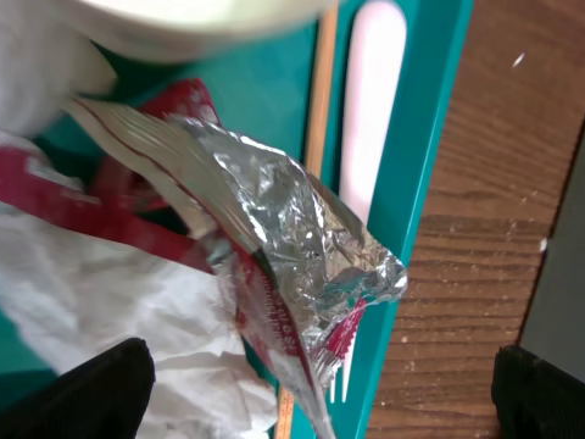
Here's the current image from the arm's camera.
How far is point (29, 32) from where the picture was taken?

Approximately 106 mm.

Depth ordering question: point (503, 138) in front of point (536, 378) relative to the camera? Yes or no?

No

I'd like the distance from the camera to point (77, 90).

119 mm or so.

Could you estimate how far point (464, 262) is from the camera?

It's roughly 197 mm from the lens.

What distance is there between point (196, 390) and point (503, 138)?

Roughly 178 mm.

Does point (355, 31) fall at a range of less than 300 mm from the camera? Yes or no?

Yes

Please tell me the depth of point (196, 390) as seen from the camera.

126 mm.

Q: distance between point (464, 262) and point (29, 32)?

194 mm or so.

